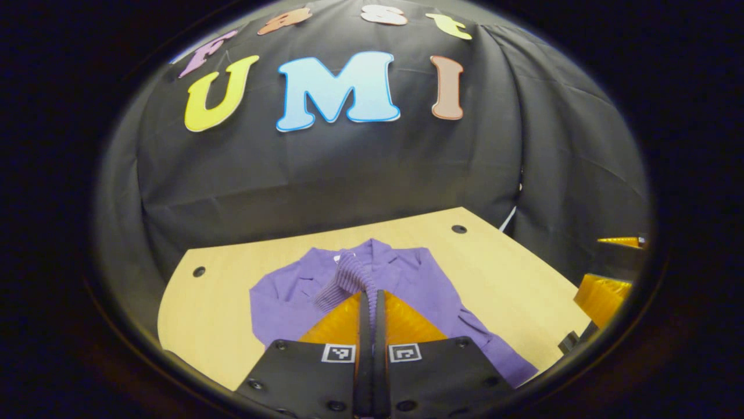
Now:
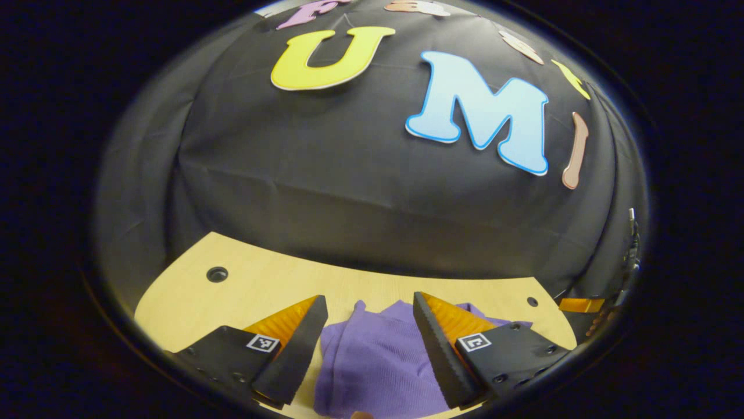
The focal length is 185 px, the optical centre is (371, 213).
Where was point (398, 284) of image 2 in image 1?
[321, 240]
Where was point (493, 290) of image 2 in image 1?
[407, 225]
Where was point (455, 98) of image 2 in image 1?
[306, 93]
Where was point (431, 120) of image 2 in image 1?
[292, 116]
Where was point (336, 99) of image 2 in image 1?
[231, 127]
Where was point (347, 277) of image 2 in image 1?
[279, 242]
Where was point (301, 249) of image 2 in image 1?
[250, 237]
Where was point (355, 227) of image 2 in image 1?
[273, 207]
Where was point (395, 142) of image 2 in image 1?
[275, 140]
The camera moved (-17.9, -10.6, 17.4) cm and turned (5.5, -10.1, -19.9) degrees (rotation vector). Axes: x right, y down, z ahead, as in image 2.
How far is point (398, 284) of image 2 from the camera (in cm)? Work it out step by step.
Match in image 1: (321, 240)
Lens distortion: too large to triangulate
Depth by eye ≈ 44.0 cm
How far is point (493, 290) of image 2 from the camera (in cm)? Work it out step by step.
Match in image 1: (407, 225)
Lens distortion: too large to triangulate
Depth by eye ≈ 44.0 cm
